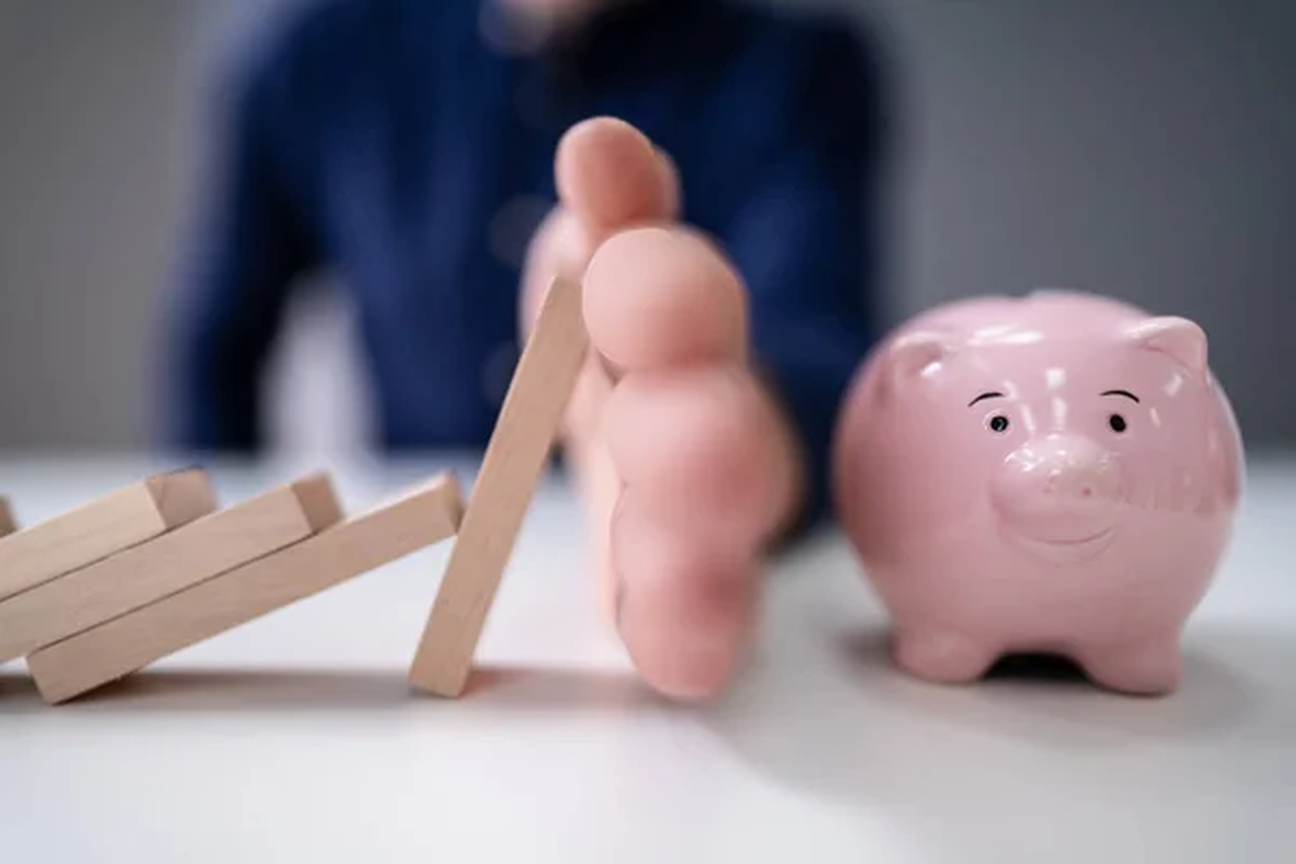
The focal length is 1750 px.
(1) Estimate how far from the lens the pink piggy bank at (1042, 484) is. Roughly is fine.
Solution: 11 inches
(2) How much distance separates the camera from the fallen wooden block at (245, 592)? Roughly is fine.
Solution: 11 inches
(3) Depth estimate for the spot at (597, 165), please. Roughly is fine.
Solution: 11 inches
(4) Depth of the spot at (538, 400) from the viewer? Roughly is fine.
Solution: 11 inches
(5) how far the fallen wooden block at (245, 592) from the pink piggy bank at (1042, 484)
Roughly is fine.
Solution: 5 inches
